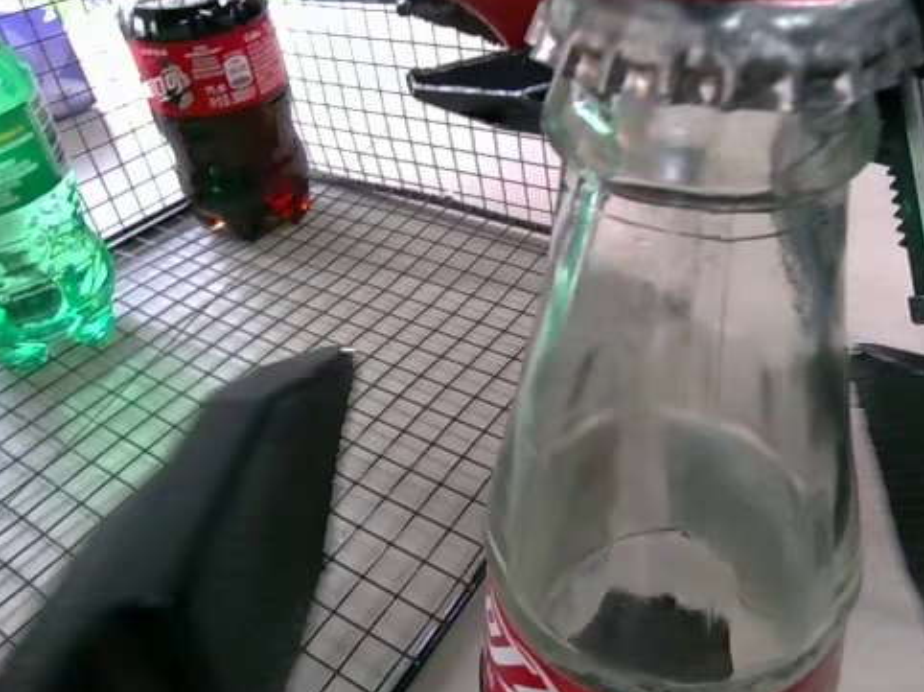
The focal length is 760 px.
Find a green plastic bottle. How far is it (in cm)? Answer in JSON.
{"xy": [2, 240], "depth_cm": 25.3}
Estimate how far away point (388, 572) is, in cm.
21.6
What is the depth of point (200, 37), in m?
0.30
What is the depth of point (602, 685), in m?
0.09
